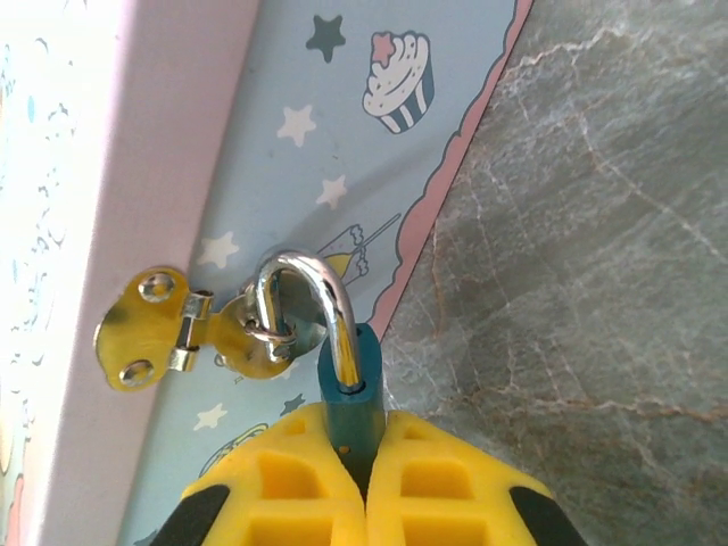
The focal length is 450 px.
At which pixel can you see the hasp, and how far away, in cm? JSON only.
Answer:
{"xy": [171, 330], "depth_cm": 6.8}

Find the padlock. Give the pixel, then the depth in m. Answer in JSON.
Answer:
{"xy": [345, 381], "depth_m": 0.070}

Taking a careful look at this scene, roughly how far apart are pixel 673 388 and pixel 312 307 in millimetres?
64

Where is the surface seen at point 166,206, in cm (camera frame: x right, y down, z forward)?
(-2.7, -0.9, 6.0)

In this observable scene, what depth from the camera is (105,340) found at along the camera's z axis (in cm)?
6.4

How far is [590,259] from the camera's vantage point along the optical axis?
8.4 cm

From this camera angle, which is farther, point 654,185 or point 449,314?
point 449,314

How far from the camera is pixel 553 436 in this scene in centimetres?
8.8

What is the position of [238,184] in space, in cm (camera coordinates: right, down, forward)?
(-1.9, -1.2, 6.5)

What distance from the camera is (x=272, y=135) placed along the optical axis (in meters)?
0.067

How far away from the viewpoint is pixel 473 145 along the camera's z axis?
102mm

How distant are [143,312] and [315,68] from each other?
0.045 m

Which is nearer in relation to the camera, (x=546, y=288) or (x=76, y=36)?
(x=76, y=36)

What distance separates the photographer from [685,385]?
7.3cm

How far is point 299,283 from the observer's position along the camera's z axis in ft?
0.258

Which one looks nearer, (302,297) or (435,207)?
(302,297)

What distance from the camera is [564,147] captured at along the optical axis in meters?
0.088

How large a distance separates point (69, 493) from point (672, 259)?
110 millimetres
